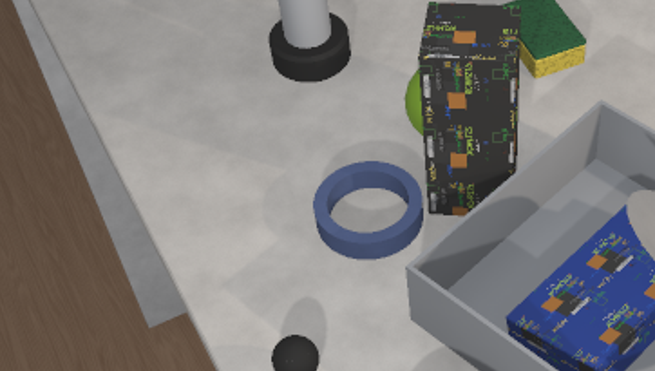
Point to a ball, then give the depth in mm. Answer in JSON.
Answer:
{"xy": [295, 359], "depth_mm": 926}

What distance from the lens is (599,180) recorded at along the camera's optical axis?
1064mm

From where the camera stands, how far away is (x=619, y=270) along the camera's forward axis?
3.066 ft

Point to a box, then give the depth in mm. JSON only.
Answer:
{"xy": [599, 308], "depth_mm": 908}

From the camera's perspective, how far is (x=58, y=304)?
2.189 m

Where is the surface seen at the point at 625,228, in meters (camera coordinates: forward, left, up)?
(0.970, -0.259, -0.037)

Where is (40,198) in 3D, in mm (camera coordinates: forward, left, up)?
(2384, 582, -29)

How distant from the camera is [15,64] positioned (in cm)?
267.6

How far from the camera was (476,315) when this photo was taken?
0.887 m

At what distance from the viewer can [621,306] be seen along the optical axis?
904 mm

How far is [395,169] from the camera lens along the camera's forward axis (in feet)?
3.520

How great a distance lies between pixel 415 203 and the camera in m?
1.041
